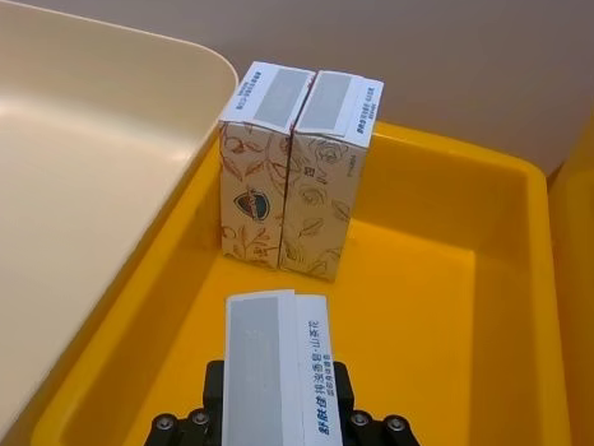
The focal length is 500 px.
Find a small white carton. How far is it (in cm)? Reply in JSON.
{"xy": [335, 125], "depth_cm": 23.4}
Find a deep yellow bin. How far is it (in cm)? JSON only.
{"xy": [442, 292], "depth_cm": 30.9}
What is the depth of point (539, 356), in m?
0.204
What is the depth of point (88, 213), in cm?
33.5
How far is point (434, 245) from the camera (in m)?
0.332
